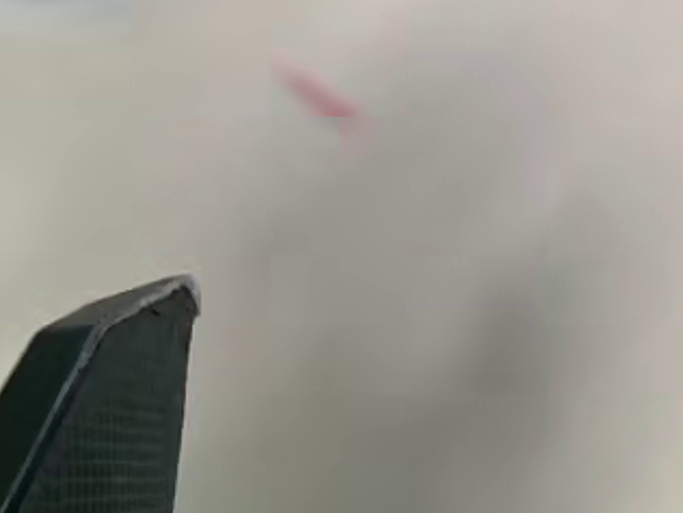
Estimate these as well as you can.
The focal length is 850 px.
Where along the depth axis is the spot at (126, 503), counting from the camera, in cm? roughly 8 cm
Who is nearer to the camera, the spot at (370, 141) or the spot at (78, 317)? the spot at (78, 317)
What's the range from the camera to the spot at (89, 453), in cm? roughly 7 cm
